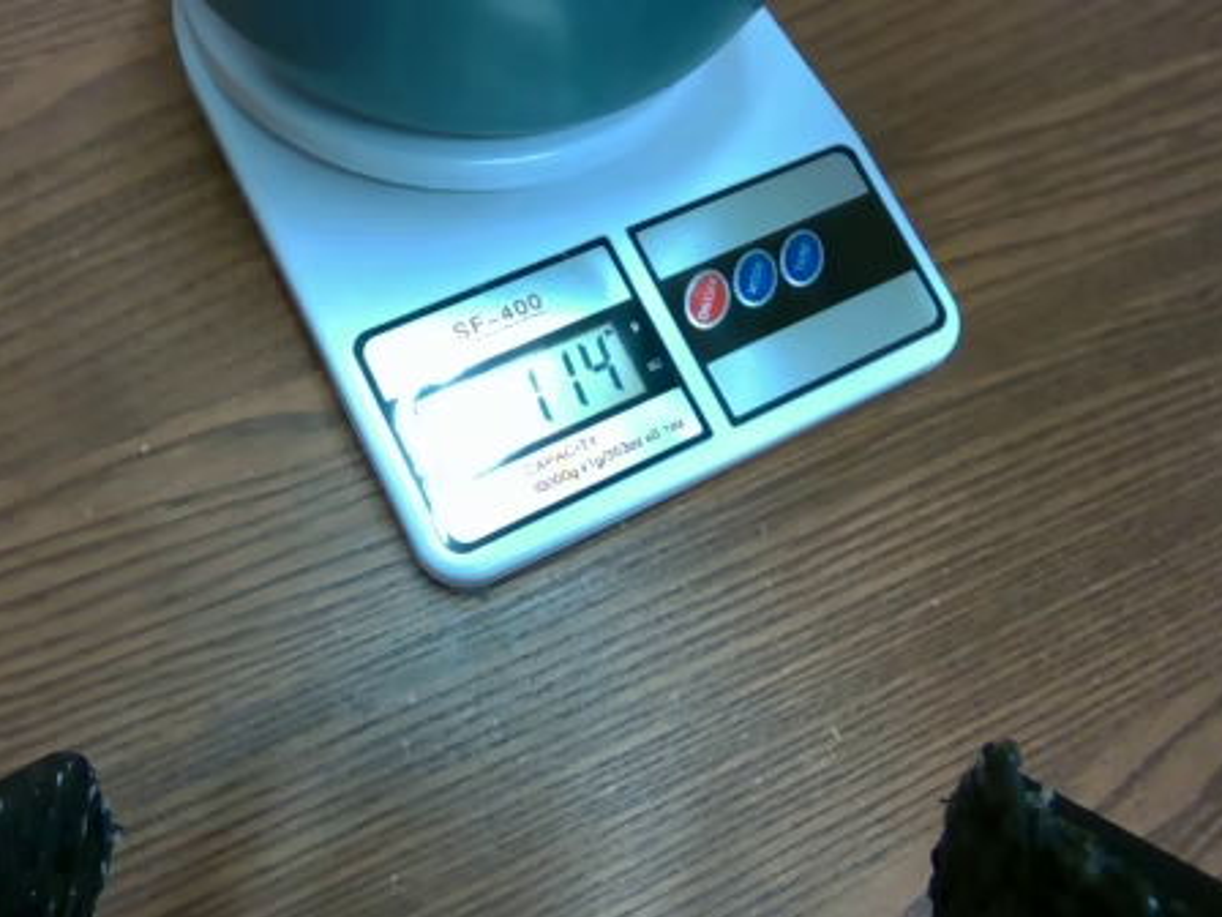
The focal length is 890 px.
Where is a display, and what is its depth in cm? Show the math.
Position in the image: (492, 413)
Endpoints: (413, 451), (626, 347)
Span in the image = √((626 − 413)² + (451 − 347)²) = 237 px
Real span ≈ 5.6 cm
Distance = focal length × real span ÷ span in the image = 890 × 5.6 ÷ 237 = 21.0 cm
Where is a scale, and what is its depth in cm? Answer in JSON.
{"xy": [612, 296], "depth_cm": 21.4}
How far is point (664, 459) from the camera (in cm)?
20.7
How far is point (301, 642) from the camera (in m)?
0.201
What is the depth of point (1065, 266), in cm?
25.4
